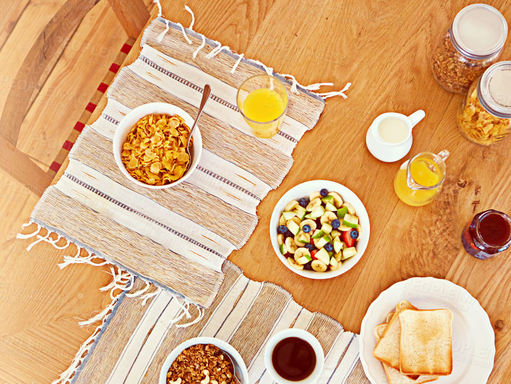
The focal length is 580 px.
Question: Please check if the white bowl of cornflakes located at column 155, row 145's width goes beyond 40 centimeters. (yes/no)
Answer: no

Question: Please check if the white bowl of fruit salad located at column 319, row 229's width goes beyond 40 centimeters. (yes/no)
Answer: no

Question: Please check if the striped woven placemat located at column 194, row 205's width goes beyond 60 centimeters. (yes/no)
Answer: no

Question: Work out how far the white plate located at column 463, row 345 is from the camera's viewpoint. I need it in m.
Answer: 1.005

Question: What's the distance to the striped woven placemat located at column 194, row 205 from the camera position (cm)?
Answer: 106.9

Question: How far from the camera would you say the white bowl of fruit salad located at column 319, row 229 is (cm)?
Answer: 101.3

